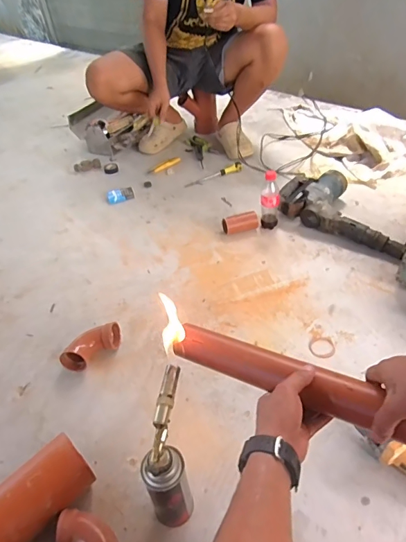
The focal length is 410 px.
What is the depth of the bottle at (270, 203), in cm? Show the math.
Edges: (270, 170), (270, 229)
True span ≈ 18.5 cm
Span in the image = 229 - 170 = 59 px
Distance = focal length · true span / span in the image = 410 · 18.5 / 59 = 128.6 cm
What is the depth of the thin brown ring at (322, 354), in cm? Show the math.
Edges: (308, 347), (335, 347)
True span ≈ 6.3 cm
Span in the image = 335 - 308 = 27 px
Distance = focal length · true span / span in the image = 410 · 6.3 / 27 = 95.7 cm
